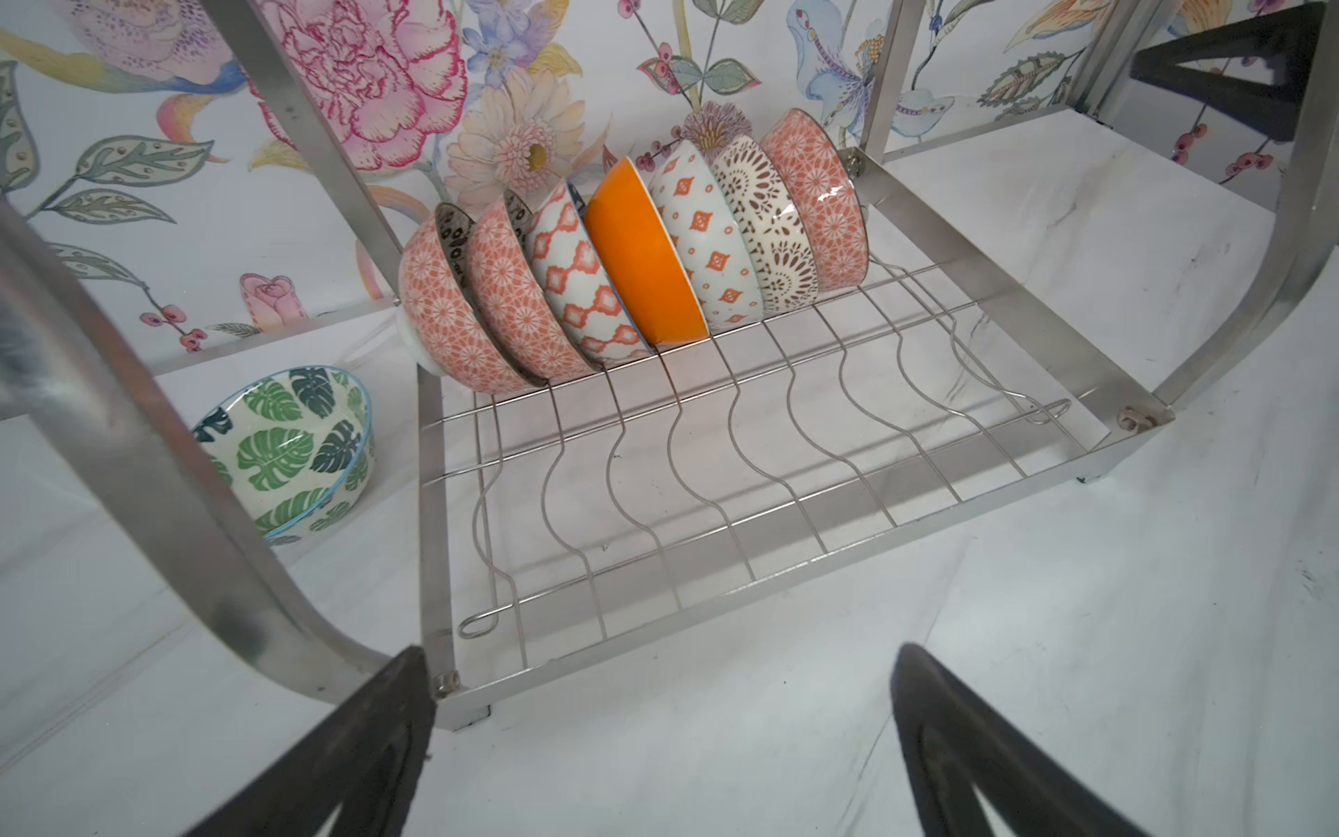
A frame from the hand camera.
- What distance separates the green leaf bowl at 289,450 from the orange bowl at 646,254? (in m) Answer in JSON.
- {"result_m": 0.287}
- What does the orange bowl at 646,254 measure across? (in m) Answer in JSON.
- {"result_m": 0.038}
- Where along the depth axis is the green leaf bowl at 289,450, counting from the camera? (in m) Answer in JSON.
- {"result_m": 0.332}
- Report the depth value at the orange bowl at 646,254. (in m) Answer in JSON.
- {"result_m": 0.253}
